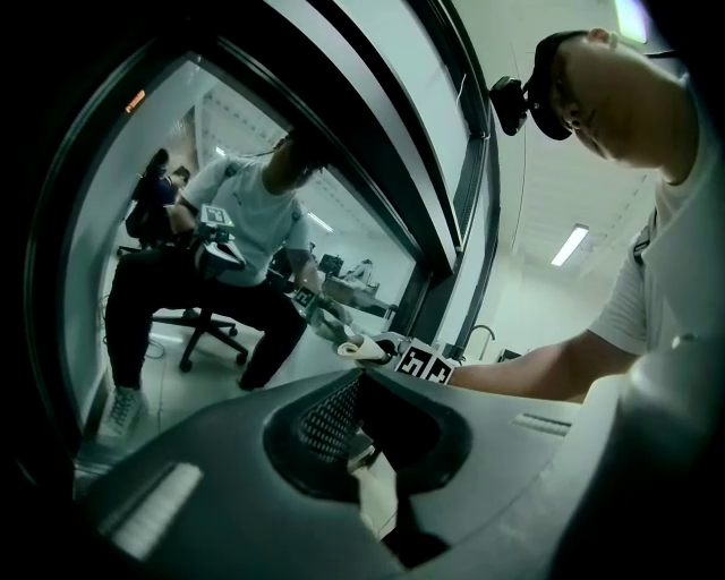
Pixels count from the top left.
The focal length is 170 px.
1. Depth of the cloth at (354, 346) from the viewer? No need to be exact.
32 cm
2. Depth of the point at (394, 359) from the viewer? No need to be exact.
33 cm
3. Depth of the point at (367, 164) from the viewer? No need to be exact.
27 cm
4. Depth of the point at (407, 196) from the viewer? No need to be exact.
32 cm
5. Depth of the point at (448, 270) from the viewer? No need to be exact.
60 cm
